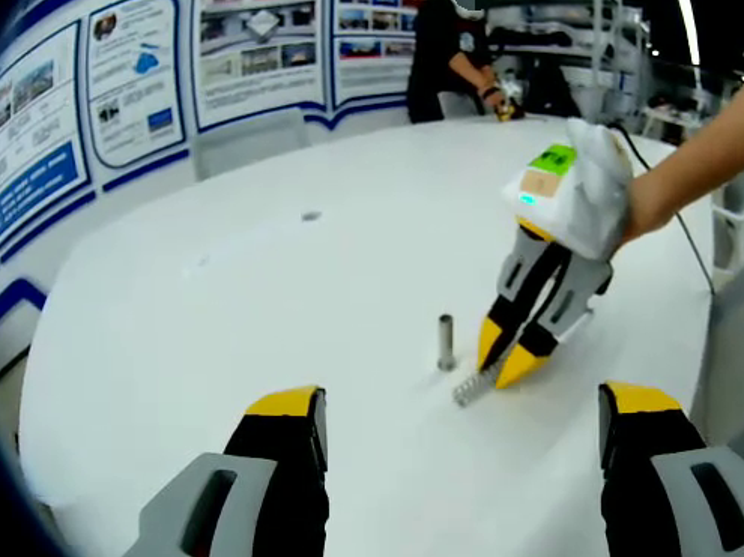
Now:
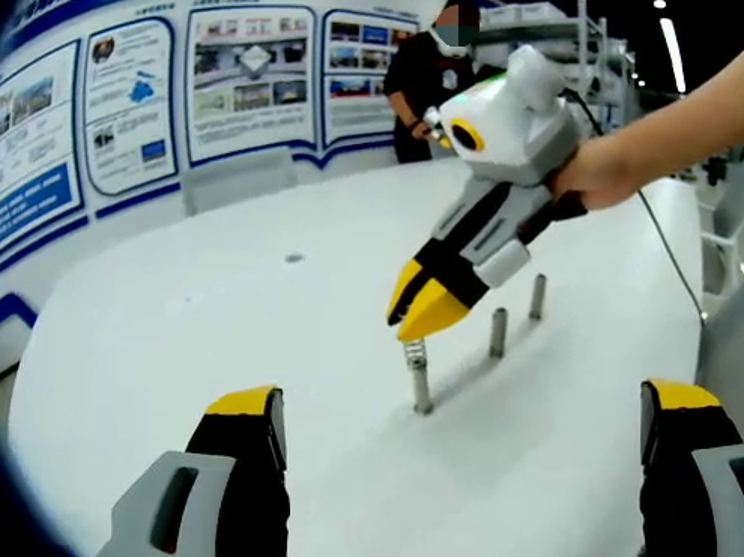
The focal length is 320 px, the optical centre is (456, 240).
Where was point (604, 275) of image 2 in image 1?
hidden
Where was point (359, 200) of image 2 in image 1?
[374, 159]
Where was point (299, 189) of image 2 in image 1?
[313, 150]
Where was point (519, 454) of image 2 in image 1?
[541, 409]
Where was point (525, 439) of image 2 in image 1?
[547, 394]
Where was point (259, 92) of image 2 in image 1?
[267, 55]
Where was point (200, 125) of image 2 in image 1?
[207, 91]
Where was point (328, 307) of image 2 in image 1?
[348, 264]
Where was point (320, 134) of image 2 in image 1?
[330, 95]
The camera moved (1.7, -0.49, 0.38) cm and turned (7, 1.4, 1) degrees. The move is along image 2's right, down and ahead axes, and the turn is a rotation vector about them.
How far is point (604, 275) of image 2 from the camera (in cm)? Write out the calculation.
In image 1: hidden, so can't triangulate
Estimated depth ≈ 47.0 cm
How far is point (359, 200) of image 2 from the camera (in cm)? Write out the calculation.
In image 1: (374, 159)
Lens distortion: small
Without the rotation = (374, 159) rotated by (-7, -1.4, -1) degrees = (367, 201)
Parallax in x = 367 - 359 = 8 px, too small to triangulate
Estimated depth ≈ 84.5 cm
